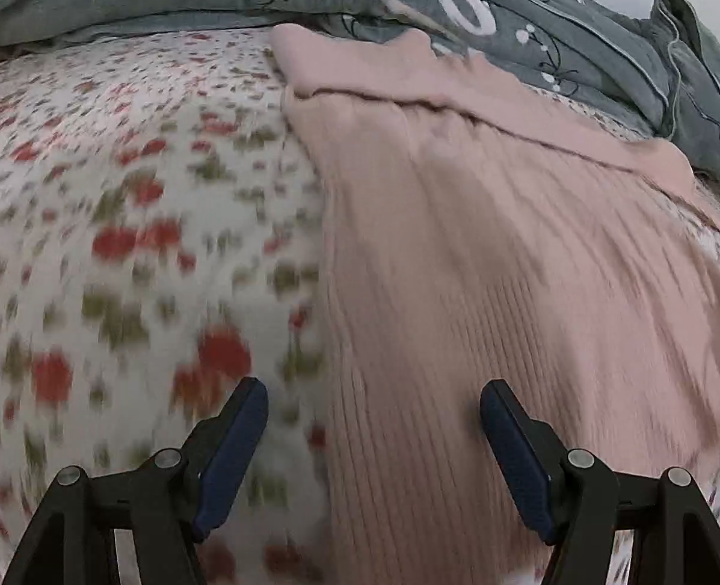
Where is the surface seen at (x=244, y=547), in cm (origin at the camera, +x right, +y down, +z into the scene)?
(-3.6, 7.7, 8.9)

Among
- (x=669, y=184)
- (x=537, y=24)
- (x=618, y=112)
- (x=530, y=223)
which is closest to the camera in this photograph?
(x=530, y=223)

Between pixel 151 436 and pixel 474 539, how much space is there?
10.2 centimetres

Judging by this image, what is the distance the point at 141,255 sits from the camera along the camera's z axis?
0.129 m

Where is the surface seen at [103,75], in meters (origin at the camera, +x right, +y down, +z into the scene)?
(-0.252, -0.209, 0.248)

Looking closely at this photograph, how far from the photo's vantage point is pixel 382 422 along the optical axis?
10.3cm

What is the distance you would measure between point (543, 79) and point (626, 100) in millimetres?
201

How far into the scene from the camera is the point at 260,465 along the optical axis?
0.101m

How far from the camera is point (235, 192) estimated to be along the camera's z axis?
0.542ft

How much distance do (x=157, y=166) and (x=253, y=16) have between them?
0.372 metres

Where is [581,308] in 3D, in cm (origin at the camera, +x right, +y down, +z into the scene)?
(9.7, 0.7, 14.2)

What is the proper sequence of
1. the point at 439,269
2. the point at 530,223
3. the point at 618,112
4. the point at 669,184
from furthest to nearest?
the point at 618,112
the point at 669,184
the point at 530,223
the point at 439,269

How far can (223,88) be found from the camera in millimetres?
238

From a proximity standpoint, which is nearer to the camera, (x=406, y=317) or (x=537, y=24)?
(x=406, y=317)

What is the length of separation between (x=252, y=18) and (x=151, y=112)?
302 millimetres

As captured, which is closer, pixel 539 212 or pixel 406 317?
pixel 406 317

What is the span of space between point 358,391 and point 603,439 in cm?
9.5

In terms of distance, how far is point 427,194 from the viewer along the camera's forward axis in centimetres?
16.8

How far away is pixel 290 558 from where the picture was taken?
0.089 metres

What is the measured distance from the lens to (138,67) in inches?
10.29

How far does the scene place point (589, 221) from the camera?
194 millimetres

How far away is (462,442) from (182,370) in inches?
3.59

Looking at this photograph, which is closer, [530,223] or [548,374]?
[548,374]
